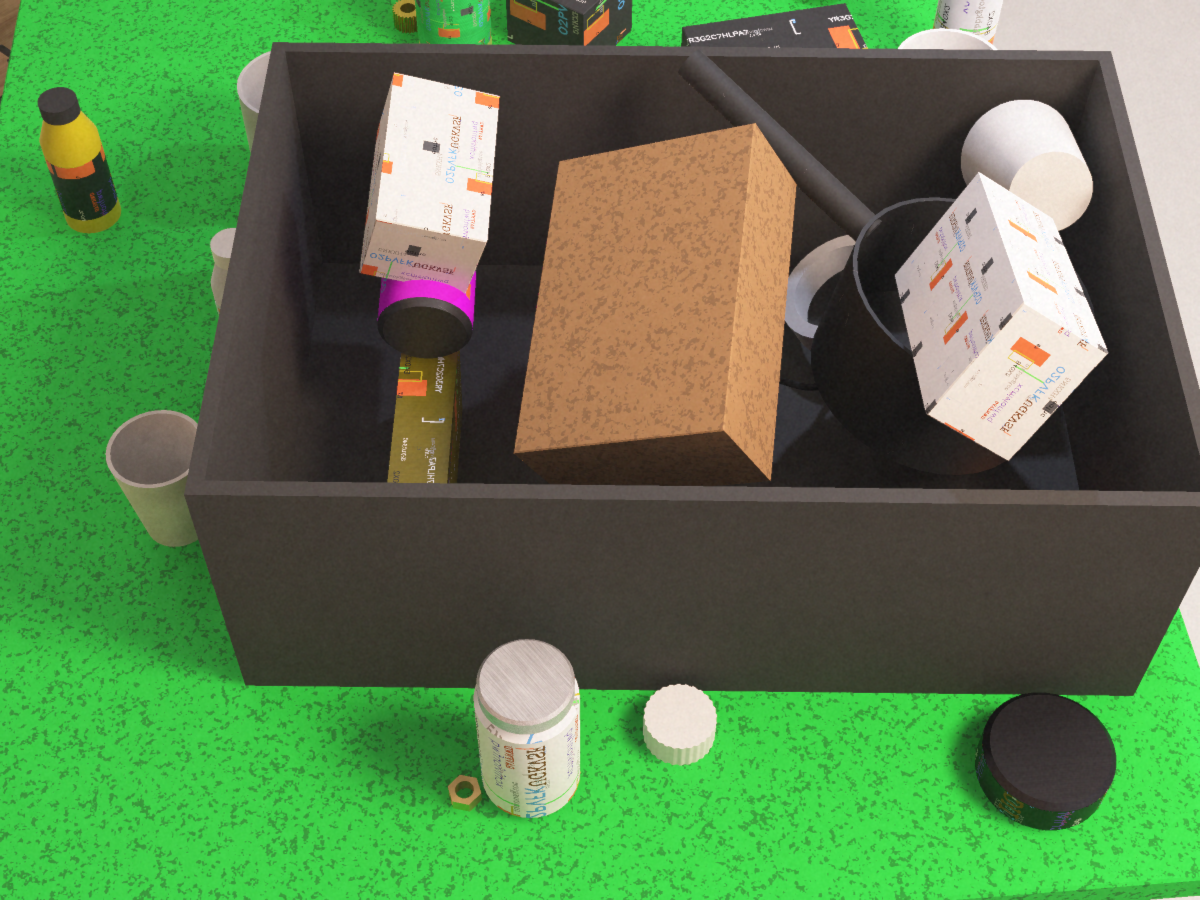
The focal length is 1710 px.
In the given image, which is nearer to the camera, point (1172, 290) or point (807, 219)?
point (1172, 290)

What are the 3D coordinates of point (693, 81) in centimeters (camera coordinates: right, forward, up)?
(6.4, 116.7, 25.2)

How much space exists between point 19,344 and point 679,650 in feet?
1.950

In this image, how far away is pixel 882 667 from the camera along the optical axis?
1.127 m

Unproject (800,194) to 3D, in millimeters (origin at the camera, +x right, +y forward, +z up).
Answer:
(155, 1323, 198)

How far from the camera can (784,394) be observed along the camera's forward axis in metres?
1.308

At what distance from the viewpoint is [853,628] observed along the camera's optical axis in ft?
3.570

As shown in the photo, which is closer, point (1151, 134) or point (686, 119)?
point (686, 119)

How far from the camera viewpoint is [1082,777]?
42.43 inches

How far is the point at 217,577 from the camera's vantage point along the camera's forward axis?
1.049 metres

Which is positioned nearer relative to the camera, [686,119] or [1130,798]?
[1130,798]

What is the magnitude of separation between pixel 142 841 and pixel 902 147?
0.731 meters

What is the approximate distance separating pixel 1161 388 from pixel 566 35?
66.8cm

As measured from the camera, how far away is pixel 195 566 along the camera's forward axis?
1.213 metres

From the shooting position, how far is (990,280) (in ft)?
3.303

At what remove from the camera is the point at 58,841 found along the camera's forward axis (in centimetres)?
108.6

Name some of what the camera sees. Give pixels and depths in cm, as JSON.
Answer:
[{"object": "cup", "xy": [156, 461], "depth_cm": 121.9}, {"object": "box", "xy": [430, 183], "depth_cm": 113.6}]

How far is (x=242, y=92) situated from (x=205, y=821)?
59.2 cm
